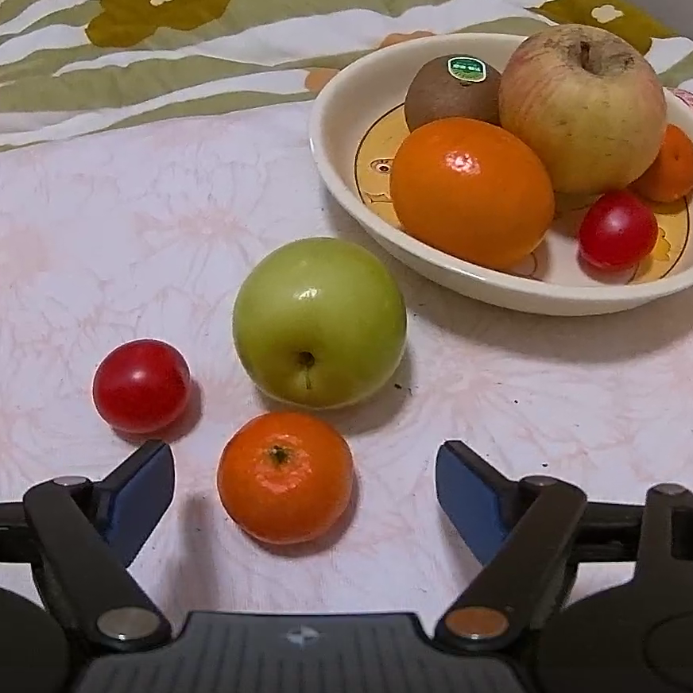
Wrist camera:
Which way would a fan aimed from the green apple at the red tomato near (141, 385) push the air, right or left as seen by the camera?
left
To bring the green apple into the middle of the view after focusing on the red tomato near (141, 385), should I tell the operator to pan right or left?
right
